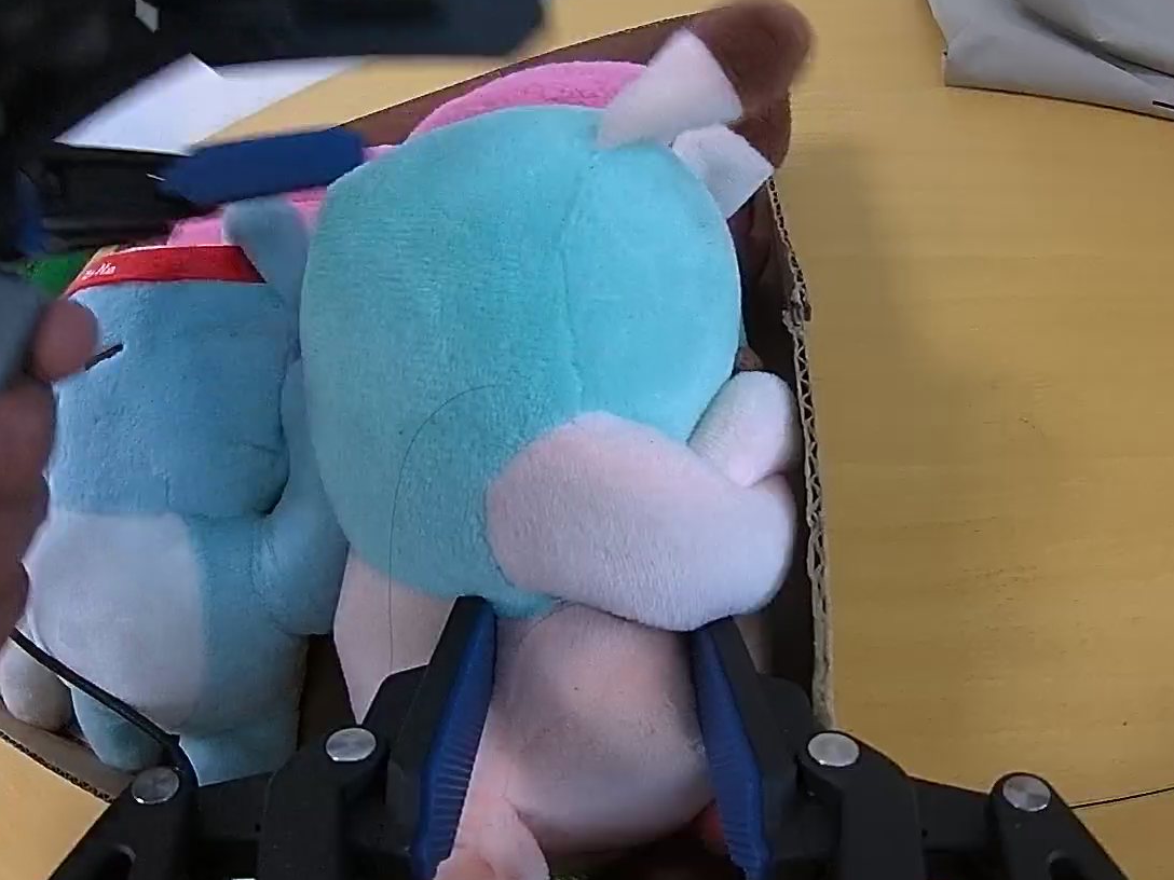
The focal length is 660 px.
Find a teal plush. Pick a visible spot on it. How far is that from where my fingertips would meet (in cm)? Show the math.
Where the fingertips would meet: at (593, 629), depth ≈ 12.9 cm
Teal plush: at (505, 276), depth ≈ 11.4 cm
Ahead = object depth - fingertip depth = 11.4 - 12.9 = -1.5 cm
Right of the fingertips ≈ -1.6 cm
Down from the fingertips ≈ -6.7 cm
Distance = √(ahead² + right² + down²) = √((-1.5)² + (-1.6)² + (-6.7)²) = 7.0 cm
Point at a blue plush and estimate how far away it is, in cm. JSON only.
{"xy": [187, 559], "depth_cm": 16.6}
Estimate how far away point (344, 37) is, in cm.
7.6
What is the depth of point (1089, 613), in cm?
15.3
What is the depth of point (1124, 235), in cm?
22.3
